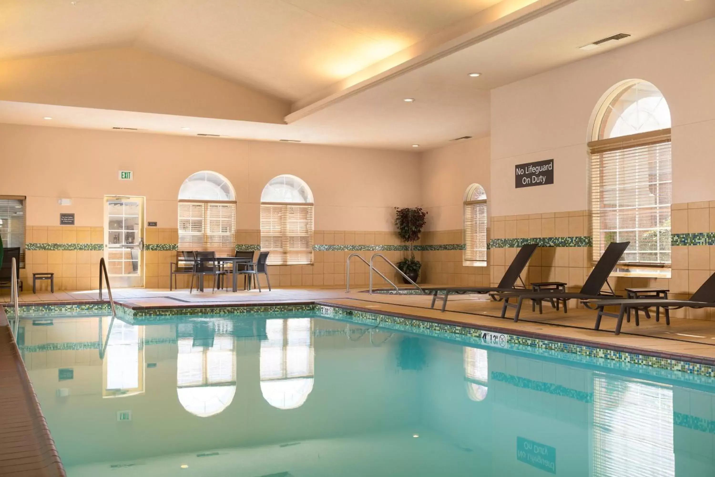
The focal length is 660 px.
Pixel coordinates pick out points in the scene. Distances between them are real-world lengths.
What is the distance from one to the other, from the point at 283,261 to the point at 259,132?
2.93 metres

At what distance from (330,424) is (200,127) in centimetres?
948

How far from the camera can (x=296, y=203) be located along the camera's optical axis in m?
14.2

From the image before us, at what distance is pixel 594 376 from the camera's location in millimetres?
4898

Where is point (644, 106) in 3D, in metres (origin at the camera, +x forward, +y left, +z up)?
(7.60, -3.29, 1.50)

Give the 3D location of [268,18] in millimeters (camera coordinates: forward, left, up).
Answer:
(8859, 1186, 2924)

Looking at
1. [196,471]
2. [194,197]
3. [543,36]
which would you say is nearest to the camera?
[196,471]

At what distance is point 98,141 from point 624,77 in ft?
30.5

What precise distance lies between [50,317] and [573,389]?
7.25 m

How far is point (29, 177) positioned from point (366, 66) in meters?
6.59

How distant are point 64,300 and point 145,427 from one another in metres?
6.96

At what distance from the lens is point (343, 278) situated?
47.7 feet

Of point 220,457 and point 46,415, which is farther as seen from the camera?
point 46,415

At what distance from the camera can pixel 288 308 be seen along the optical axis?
9.70m

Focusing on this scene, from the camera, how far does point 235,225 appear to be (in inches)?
534

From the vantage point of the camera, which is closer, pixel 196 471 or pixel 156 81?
pixel 196 471

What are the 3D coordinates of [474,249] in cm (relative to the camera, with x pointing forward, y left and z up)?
(1366, -241, -23)

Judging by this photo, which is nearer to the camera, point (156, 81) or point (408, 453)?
point (408, 453)

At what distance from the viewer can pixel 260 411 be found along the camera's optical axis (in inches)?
151

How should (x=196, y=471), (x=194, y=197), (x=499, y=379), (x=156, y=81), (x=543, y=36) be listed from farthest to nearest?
(x=194, y=197) → (x=156, y=81) → (x=543, y=36) → (x=499, y=379) → (x=196, y=471)

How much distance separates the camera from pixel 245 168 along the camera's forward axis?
44.5 ft

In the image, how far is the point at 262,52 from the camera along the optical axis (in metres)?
10.0

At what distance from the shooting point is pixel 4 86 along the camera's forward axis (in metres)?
9.88
